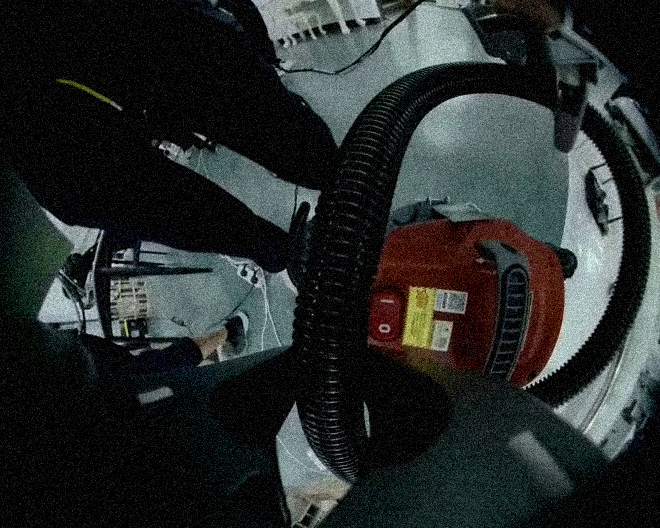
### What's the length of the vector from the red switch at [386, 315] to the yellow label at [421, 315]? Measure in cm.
3 cm

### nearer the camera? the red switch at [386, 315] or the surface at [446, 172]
The red switch at [386, 315]

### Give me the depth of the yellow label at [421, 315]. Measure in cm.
13 cm

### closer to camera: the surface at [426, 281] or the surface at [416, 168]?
The surface at [426, 281]

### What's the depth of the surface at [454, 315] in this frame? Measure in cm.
12 cm

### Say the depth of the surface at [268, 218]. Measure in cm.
76 cm

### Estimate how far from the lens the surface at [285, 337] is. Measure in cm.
68 cm

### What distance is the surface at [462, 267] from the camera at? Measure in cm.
12 cm

